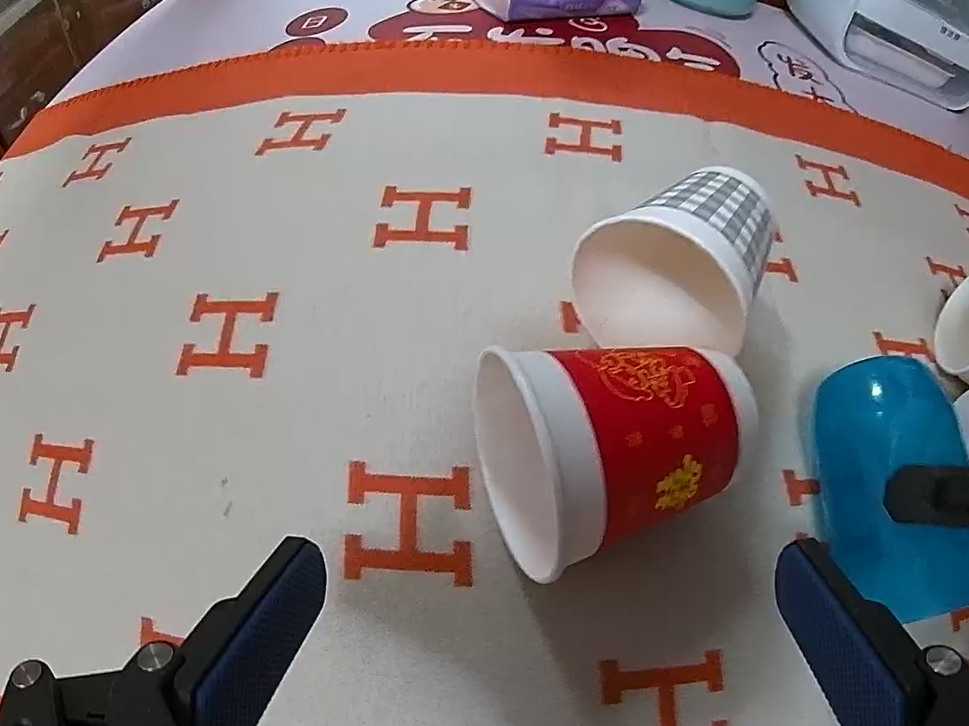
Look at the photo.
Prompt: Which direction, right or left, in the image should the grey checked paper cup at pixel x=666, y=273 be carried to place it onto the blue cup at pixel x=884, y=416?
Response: right

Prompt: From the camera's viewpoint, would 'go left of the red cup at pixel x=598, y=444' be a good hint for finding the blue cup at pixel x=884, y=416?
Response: no

